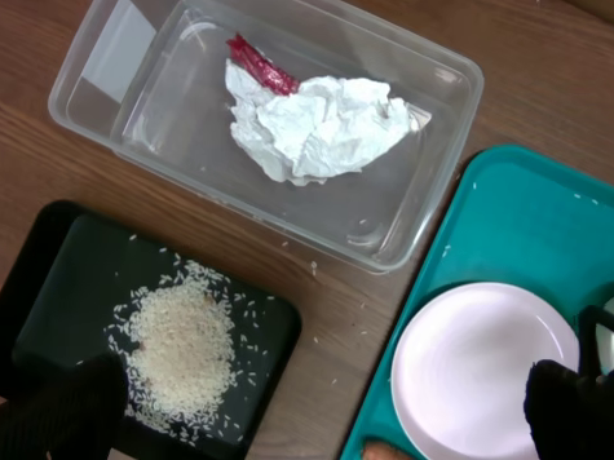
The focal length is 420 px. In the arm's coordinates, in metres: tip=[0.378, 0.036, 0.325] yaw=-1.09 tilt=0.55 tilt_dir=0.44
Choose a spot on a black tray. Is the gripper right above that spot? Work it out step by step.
Black tray: at (82, 265)
Going straight down, the gripper lands at: (317, 291)
Gap right in the image ≈ -0.239 m
Gap up in the image ≈ 0.022 m
Image right, in the arm's axes = (cos(yaw), sin(yaw)) = (cos(-1.09), sin(-1.09)) = (0.462, -0.887)
Image up, in the arm's axes = (-sin(yaw), cos(yaw)) = (0.887, 0.462)
Move = gap right × image right + gap up × image up = -0.239 × (0.462, -0.887) + 0.022 × (0.887, 0.462) = (-0.091, 0.222) m
Goal = tip + move = (0.378, 0.036) + (-0.091, 0.222) = (0.287, 0.258) m
Length of the move = √((-0.091)² + 0.222²) = 0.240 m
Lined up (within 0.02 m)? 0.240 ≥ 0.02, so no
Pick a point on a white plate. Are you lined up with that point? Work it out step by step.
White plate: at (486, 330)
Going straight down, the gripper lands at: (317, 291)
Gap right in the image ≈ 0.169 m
Gap up in the image ≈ -0.036 m
Image right, in the arm's axes = (cos(yaw), sin(yaw)) = (cos(-1.09), sin(-1.09)) = (0.462, -0.887)
Image up, in the arm's axes = (-sin(yaw), cos(yaw)) = (0.887, 0.462)
Move = gap right × image right + gap up × image up = 0.169 × (0.462, -0.887) + (-0.036) × (0.887, 0.462) = (0.046, -0.167) m
Goal = tip + move = (0.378, 0.036) + (0.046, -0.167) = (0.424, -0.131) m
Length of the move = √(0.046² + (-0.167)²) = 0.173 m
Lined up (within 0.02 m)? 0.173 ≥ 0.02, so no
